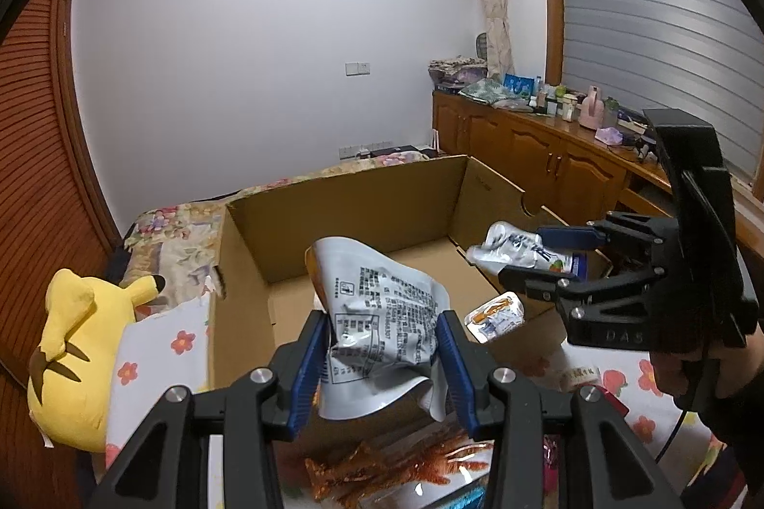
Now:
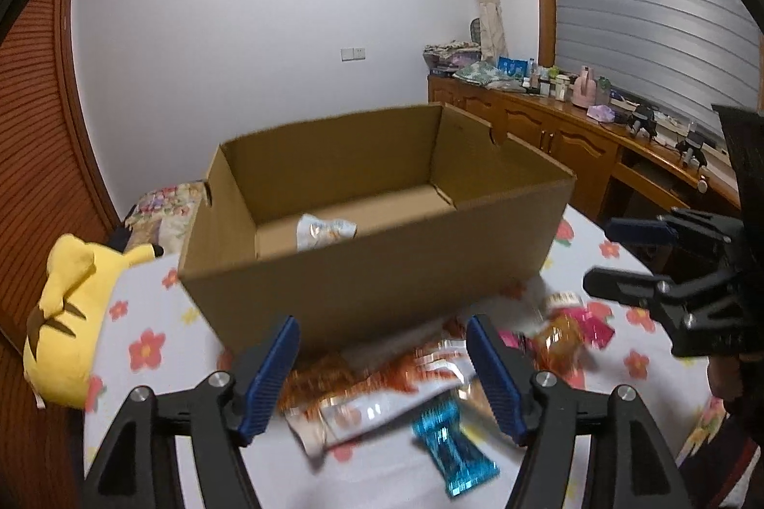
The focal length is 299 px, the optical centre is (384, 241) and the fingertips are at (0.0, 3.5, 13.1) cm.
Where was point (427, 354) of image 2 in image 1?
[457, 447]
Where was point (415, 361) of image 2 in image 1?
[446, 456]
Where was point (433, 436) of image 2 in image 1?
out of view
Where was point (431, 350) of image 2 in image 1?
[461, 442]
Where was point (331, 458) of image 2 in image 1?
out of view
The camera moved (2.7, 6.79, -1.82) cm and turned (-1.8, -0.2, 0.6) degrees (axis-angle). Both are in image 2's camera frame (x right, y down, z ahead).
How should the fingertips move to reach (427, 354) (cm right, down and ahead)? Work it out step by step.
Match in image 1: (457, 447)
Lens distortion: too large to triangulate
Depth ≈ 20.9 cm
Right of the camera ≈ 3.2 cm
Down from the camera ≈ 8.4 cm
From the fingertips = (right, down, depth) − fingertips = (3.2, 8.4, 20.9) − (0.0, 3.5, 13.1) = (3.2, 4.9, 7.8) cm
Is that point where the fingertips would close? no
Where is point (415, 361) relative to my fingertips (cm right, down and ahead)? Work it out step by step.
Match in image 1: (446, 456)
Lens distortion: too large to triangulate
Depth ≈ 20.4 cm
Right of the camera ≈ 2.3 cm
Down from the camera ≈ 8.8 cm
From the fingertips = (right, down, depth) − fingertips = (2.3, 8.8, 20.4) − (0.0, 3.5, 13.1) = (2.3, 5.3, 7.3) cm
Is that point where the fingertips would close? no
